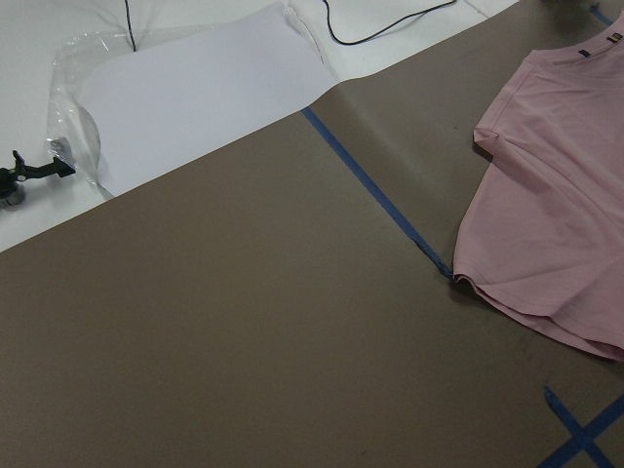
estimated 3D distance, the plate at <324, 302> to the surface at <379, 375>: Not found.
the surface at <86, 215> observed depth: 443 millimetres.
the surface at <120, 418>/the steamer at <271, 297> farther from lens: No steamer in this image.
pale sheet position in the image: <196, 93>
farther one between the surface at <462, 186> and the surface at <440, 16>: The surface at <440, 16>.
